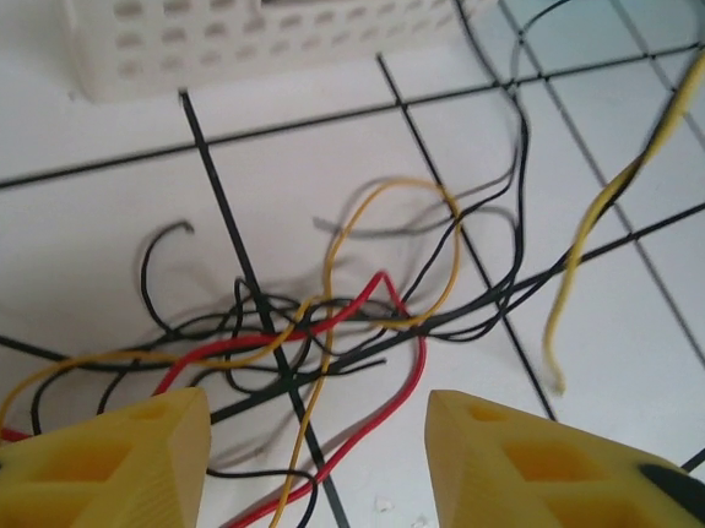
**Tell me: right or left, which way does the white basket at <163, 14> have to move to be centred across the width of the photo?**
right

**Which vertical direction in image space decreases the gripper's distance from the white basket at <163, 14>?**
up

